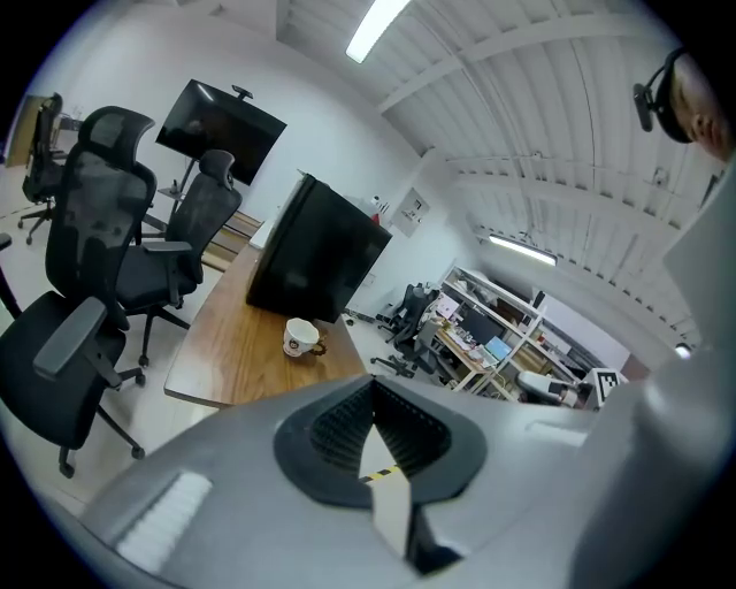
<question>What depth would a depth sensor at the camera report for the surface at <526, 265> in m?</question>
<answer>About 2.88 m.</answer>
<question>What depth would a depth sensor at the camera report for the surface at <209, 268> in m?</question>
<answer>About 1.54 m.</answer>
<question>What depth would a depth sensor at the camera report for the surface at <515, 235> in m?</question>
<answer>About 2.66 m.</answer>
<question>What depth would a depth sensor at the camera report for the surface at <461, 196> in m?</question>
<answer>About 2.62 m.</answer>
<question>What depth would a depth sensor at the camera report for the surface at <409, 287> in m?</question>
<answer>About 2.83 m.</answer>
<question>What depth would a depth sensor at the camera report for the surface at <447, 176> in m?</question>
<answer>About 2.32 m.</answer>
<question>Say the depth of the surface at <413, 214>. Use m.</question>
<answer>About 2.38 m.</answer>
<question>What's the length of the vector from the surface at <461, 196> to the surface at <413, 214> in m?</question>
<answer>I'd say 1.13 m.</answer>
